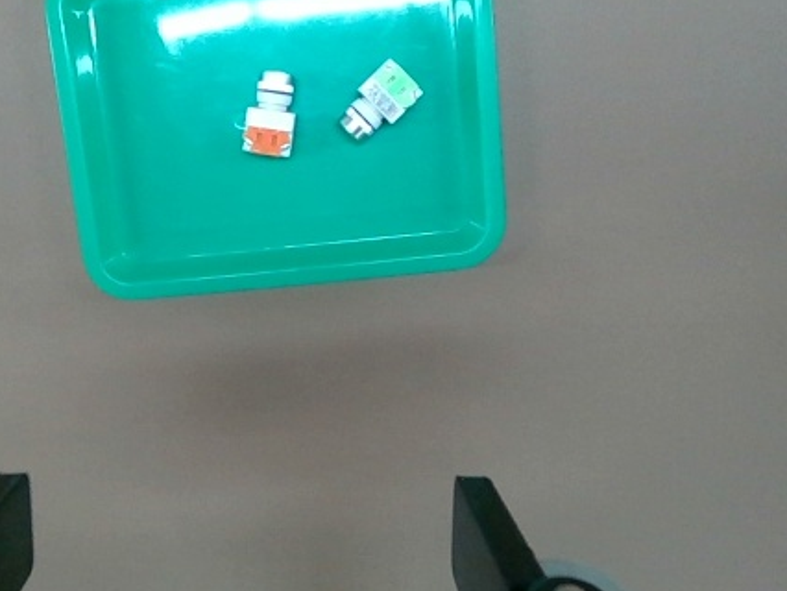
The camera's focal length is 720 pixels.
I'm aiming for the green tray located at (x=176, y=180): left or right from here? left
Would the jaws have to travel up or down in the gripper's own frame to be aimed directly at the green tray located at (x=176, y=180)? up
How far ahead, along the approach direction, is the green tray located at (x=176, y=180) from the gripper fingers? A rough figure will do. approximately 43 cm
